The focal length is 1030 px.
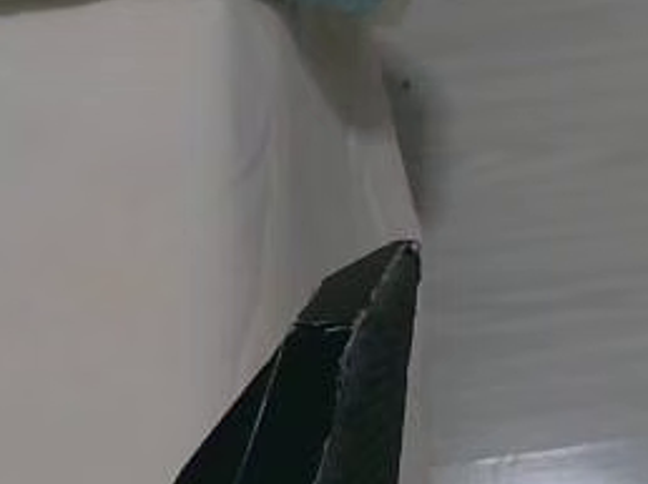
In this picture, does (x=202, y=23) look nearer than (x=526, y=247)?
Yes

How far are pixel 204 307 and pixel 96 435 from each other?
6.7cm

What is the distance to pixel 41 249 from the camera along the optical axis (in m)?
0.48

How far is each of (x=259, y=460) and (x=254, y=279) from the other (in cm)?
41.6

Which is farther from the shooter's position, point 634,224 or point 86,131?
point 634,224

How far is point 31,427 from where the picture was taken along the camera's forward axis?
1.457 ft

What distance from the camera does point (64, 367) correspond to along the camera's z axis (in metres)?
0.45

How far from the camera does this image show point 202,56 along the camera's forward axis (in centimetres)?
50.7

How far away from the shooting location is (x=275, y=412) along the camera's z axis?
86mm

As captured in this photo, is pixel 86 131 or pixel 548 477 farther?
pixel 548 477

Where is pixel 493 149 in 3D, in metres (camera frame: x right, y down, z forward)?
(0.147, -0.081, 0.880)

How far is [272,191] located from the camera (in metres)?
0.53

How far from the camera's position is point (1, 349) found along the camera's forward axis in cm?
45.9

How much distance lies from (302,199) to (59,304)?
0.15 metres

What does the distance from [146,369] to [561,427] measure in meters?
0.45

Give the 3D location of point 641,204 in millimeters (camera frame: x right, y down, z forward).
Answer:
(272, -31, 853)

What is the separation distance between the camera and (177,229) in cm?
47.5

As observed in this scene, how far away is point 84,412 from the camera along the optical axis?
0.44m

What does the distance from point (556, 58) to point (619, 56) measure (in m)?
0.06

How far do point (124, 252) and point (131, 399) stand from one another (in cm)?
6.6

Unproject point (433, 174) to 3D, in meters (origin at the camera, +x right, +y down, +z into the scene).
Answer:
(0.094, -0.058, 0.877)
